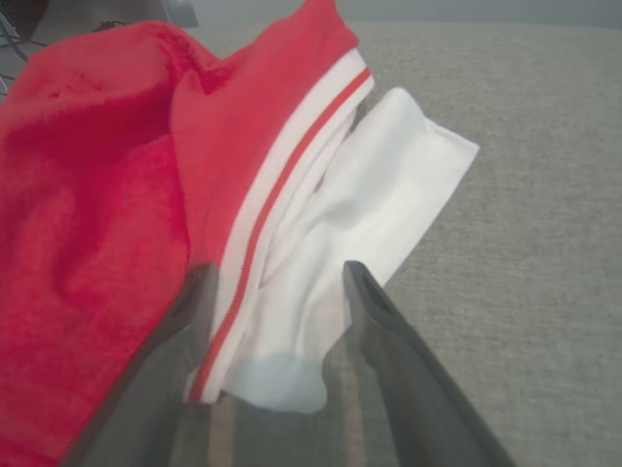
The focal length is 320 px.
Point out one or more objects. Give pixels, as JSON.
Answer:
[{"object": "white hem", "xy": [352, 195]}]

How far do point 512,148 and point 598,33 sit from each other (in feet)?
0.35

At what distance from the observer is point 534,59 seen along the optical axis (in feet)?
0.51

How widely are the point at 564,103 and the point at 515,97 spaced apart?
19 mm

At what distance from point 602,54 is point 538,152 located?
0.08 metres

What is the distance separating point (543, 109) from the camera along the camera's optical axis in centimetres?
13.6

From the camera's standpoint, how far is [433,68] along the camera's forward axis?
152mm

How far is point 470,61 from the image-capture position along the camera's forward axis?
0.15m

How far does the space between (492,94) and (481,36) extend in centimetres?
4.6

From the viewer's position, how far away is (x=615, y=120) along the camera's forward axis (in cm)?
13.2

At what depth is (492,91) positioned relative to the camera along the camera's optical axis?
0.14 m

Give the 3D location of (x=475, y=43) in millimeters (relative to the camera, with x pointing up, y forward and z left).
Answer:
(92, 161, -80)

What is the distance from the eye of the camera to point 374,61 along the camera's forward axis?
156 millimetres

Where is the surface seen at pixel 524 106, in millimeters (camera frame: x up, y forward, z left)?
(52, 137, -87)

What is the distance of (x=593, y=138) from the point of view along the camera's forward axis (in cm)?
12.8
